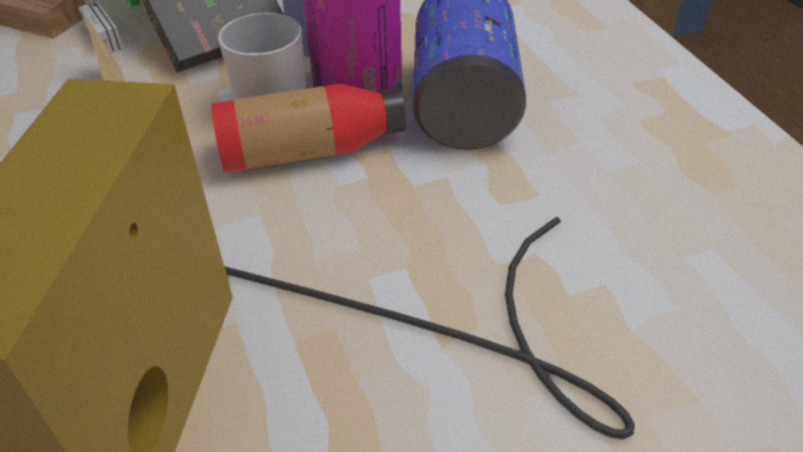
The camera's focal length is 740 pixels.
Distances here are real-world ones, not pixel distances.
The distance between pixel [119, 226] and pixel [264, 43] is 29 centimeters.
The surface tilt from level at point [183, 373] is 90°.
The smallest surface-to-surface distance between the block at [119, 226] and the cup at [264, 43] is 15 centimeters.
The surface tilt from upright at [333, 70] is 0°.
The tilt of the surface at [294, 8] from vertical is 0°.
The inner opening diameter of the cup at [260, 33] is 5 centimeters.
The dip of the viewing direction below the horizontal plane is 44°.
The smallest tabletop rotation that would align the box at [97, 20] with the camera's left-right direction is 58°.
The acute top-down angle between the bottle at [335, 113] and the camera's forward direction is 78°.
